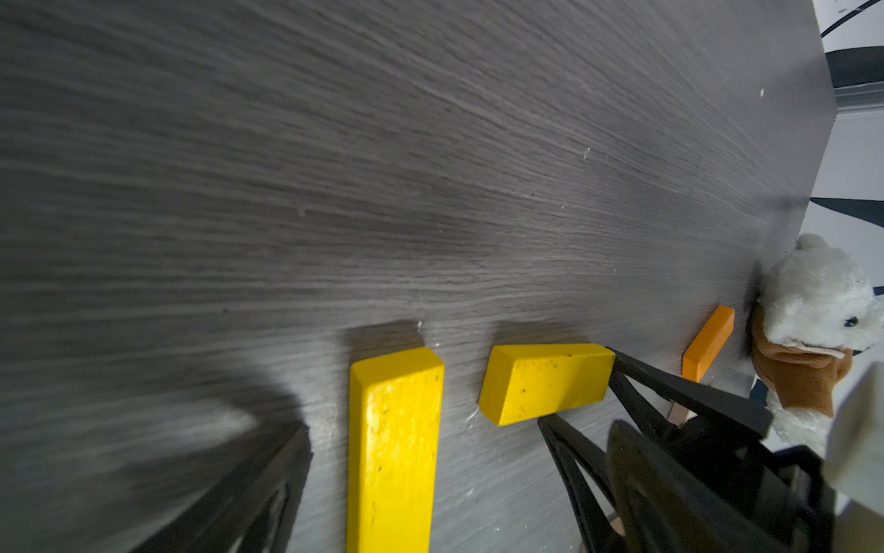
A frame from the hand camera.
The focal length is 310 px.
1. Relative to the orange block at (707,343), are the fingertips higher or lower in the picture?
Lower.
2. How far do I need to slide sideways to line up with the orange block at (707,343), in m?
0.256 meters right.
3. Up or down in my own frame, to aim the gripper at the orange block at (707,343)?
Down.
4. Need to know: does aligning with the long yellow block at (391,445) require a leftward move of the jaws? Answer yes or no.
Yes.
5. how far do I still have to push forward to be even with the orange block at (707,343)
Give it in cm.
17.8 centimeters.
